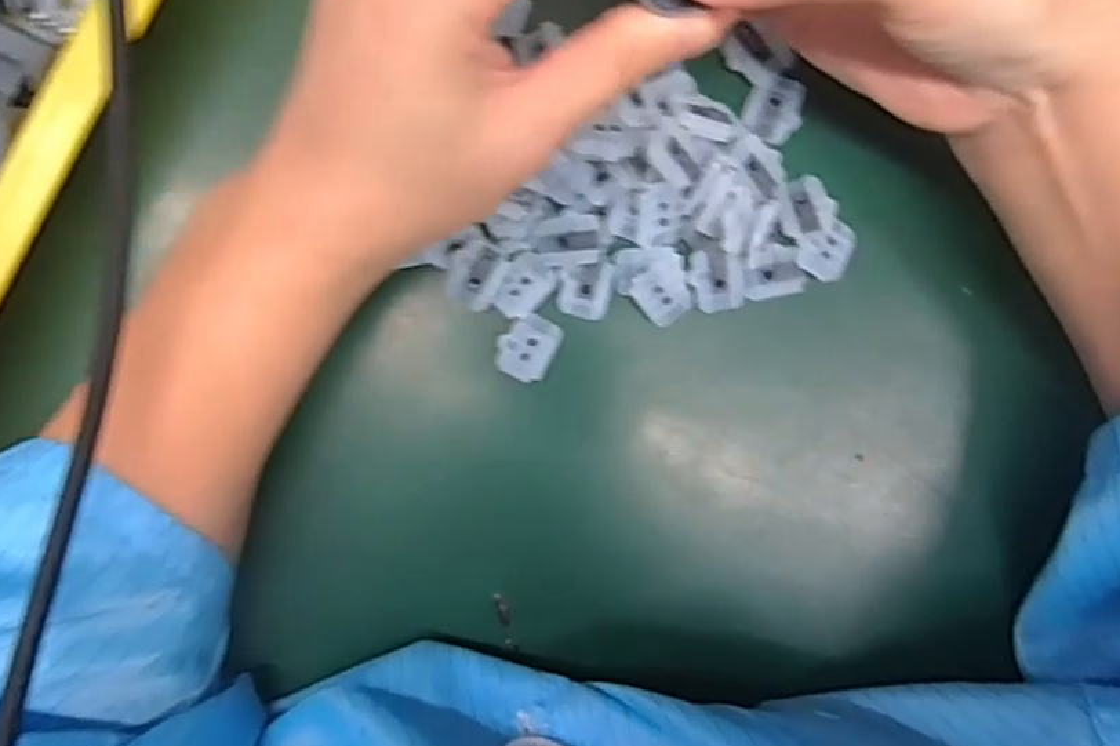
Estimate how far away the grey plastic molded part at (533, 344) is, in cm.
27.3
